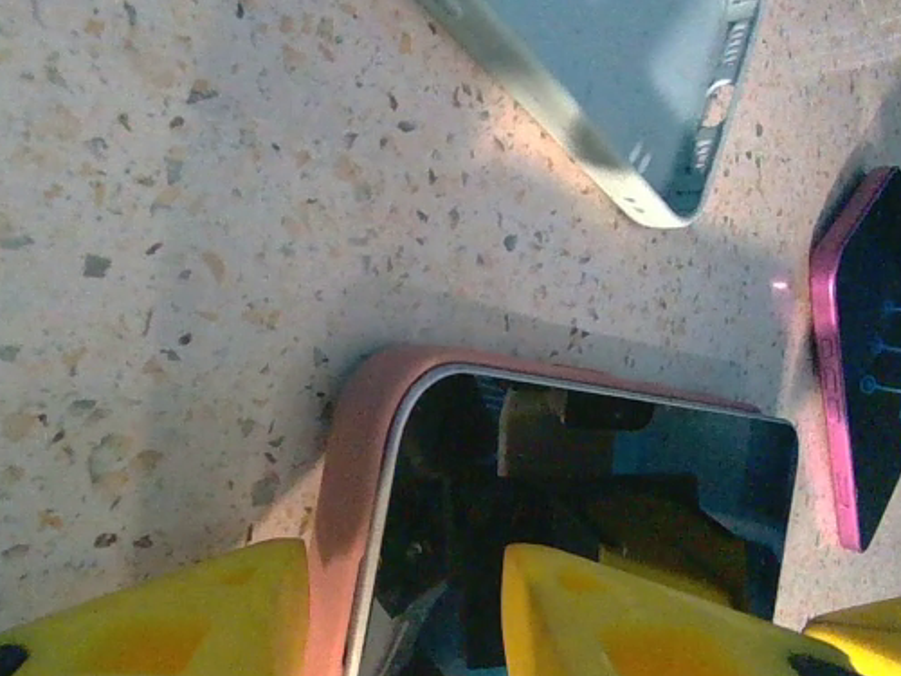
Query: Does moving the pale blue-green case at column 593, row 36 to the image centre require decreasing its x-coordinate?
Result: yes
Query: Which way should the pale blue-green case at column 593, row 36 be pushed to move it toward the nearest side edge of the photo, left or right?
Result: right
